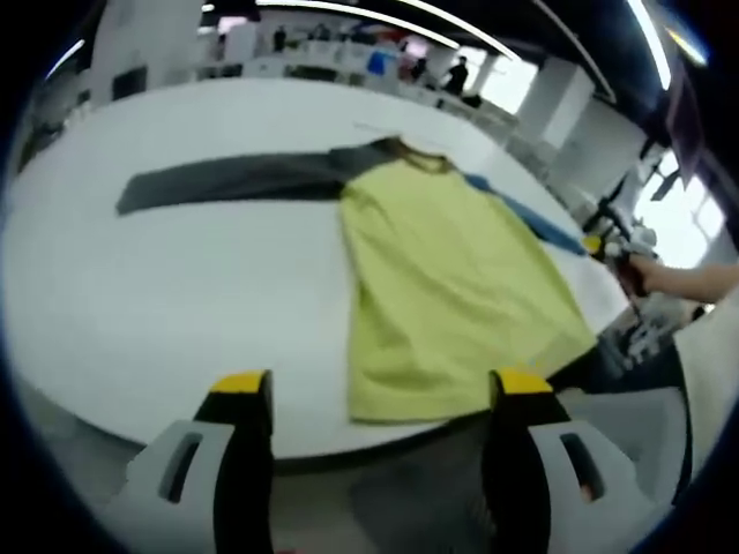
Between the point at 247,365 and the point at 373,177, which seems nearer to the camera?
the point at 247,365

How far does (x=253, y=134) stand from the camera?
0.341m

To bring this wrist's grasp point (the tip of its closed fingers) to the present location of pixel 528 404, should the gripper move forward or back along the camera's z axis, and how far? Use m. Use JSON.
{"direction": "back", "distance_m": 0.046}

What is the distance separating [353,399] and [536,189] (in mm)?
841

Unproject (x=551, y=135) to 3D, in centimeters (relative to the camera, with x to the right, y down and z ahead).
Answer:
(299.0, -233.2, 300.3)

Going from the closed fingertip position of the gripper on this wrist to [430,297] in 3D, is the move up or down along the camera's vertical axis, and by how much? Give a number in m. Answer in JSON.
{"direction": "up", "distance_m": 0.025}

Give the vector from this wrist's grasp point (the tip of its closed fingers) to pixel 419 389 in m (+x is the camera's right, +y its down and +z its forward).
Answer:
(0.032, 0.036, 0.038)

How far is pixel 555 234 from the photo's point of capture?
0.451 metres

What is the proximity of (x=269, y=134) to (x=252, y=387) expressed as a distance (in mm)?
416

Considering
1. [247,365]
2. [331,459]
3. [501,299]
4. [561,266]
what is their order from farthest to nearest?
[561,266], [501,299], [247,365], [331,459]

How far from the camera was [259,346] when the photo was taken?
0.491ft

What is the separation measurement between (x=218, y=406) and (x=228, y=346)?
0.082 metres

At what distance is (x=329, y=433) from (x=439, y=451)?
8.0 centimetres

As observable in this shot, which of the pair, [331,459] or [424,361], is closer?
[331,459]

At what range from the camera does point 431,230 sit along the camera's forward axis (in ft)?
0.947

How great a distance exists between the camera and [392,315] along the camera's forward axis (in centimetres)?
19.1

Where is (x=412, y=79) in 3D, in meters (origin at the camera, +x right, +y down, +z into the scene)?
(0.348, -1.980, 1.968)

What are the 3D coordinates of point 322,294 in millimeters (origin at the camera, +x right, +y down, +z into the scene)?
(-45, 20, 194)

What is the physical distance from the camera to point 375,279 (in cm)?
21.1

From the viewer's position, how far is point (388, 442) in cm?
13.4

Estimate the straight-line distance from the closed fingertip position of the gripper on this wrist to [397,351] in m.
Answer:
0.053

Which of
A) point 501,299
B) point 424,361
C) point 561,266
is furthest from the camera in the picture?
point 561,266

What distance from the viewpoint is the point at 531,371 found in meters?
0.197

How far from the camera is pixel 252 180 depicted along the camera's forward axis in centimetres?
25.5

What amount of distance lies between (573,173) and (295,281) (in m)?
5.175

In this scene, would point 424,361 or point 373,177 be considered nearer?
point 424,361

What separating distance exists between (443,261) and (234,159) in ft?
1.010
